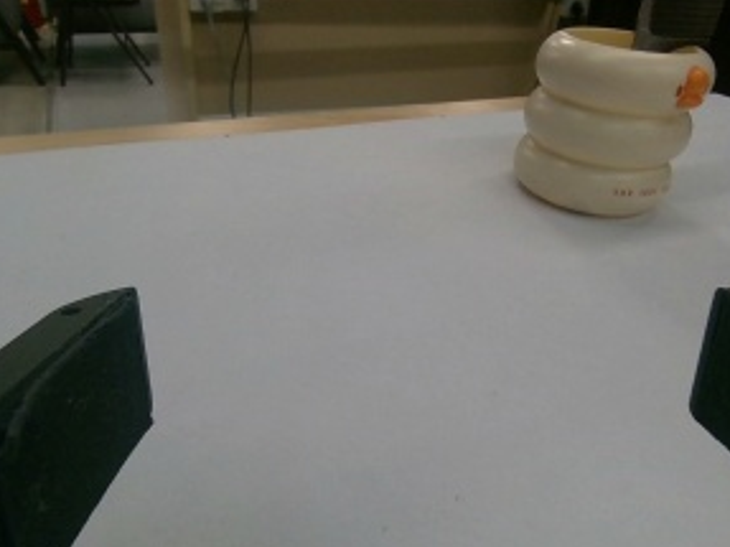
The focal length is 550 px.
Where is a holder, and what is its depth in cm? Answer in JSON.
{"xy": [609, 120], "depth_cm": 32.0}
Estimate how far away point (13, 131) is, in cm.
232.7
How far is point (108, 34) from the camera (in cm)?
343.4
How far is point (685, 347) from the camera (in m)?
0.250
